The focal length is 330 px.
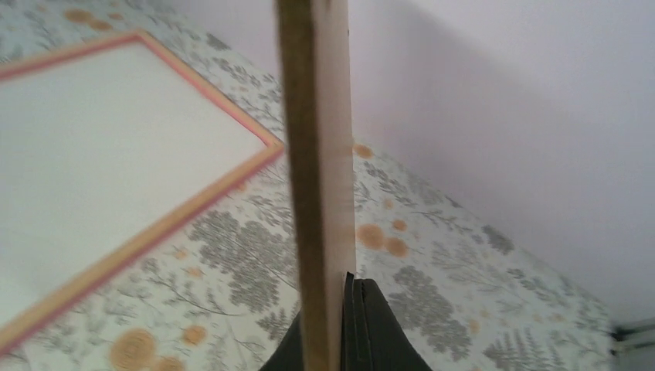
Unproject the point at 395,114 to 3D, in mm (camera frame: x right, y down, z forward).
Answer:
(105, -117, 519)

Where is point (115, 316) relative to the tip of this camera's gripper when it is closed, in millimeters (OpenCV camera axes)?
(-216, 94, 234)

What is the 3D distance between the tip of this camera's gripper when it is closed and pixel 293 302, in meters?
0.310

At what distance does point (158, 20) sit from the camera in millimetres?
610

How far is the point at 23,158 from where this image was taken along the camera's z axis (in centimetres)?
39.4

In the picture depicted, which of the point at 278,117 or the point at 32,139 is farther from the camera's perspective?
the point at 278,117

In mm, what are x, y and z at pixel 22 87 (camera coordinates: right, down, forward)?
(-418, -137, 448)

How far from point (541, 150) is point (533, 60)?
120 mm

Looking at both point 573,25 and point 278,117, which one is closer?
point 573,25

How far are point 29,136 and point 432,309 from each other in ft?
1.829

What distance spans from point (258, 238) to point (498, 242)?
382mm

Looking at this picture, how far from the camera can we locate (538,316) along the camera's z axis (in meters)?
0.472

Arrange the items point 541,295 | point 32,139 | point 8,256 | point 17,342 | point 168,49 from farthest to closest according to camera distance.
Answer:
point 168,49, point 541,295, point 32,139, point 8,256, point 17,342

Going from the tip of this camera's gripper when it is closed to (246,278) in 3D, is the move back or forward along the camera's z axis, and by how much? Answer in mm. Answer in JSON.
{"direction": "forward", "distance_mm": 292}

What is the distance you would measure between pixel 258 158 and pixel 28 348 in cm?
31.7

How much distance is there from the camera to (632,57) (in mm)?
327

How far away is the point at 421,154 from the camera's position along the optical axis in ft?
1.768

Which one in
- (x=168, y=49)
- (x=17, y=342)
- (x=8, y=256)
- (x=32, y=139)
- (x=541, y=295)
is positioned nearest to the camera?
(x=17, y=342)

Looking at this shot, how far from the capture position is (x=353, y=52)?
1.619 ft

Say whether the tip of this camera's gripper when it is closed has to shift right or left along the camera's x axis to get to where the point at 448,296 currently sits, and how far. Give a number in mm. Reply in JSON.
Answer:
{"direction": "right", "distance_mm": 161}

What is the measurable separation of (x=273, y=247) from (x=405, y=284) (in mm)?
182

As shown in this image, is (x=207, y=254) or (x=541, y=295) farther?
(x=541, y=295)

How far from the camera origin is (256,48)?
0.593 meters

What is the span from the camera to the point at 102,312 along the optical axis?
32.8 cm

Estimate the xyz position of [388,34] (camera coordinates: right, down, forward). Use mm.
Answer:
(80, -209, 449)

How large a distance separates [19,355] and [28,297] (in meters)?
0.052

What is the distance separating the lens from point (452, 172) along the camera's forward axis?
1.731ft
